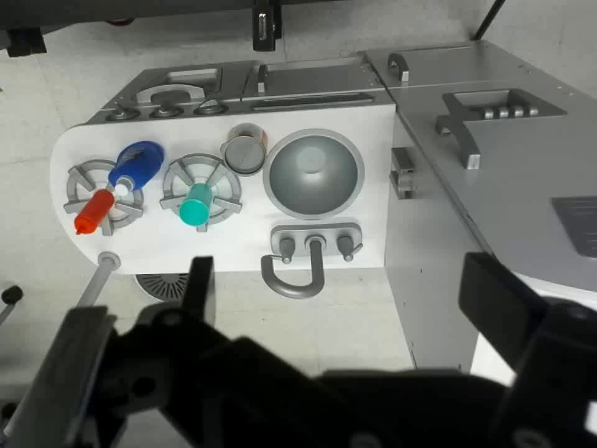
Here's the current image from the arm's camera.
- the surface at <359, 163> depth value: 735 millimeters
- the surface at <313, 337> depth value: 1537 millimeters
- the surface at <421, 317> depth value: 607 millimeters
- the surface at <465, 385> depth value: 90 millimeters
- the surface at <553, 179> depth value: 494 millimeters
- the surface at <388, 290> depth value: 1442 millimeters
